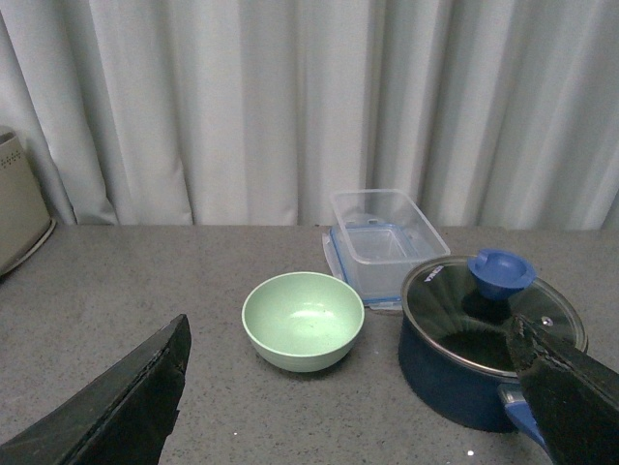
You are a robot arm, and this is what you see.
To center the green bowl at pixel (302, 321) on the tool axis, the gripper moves 2 cm to the left and 26 cm down.
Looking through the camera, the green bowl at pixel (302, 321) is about 49 cm away.
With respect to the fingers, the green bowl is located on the left.
